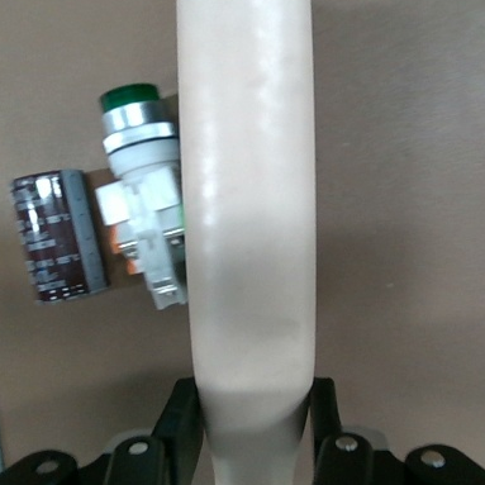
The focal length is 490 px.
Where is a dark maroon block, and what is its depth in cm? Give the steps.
Pixel: (57, 234)
Endpoints: (45, 173), (73, 296)
Span in the image = sqrt((73 - 45)^2 + (296 - 173)^2) = 126 px
True span: about 5.0 cm
Depth = focal length * true span / span in the image = 490 * 5.0 / 126 = 19.4 cm
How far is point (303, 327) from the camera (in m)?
0.134
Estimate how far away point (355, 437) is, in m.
0.118
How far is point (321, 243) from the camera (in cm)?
19.3
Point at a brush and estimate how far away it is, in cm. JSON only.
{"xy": [251, 174], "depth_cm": 12.2}
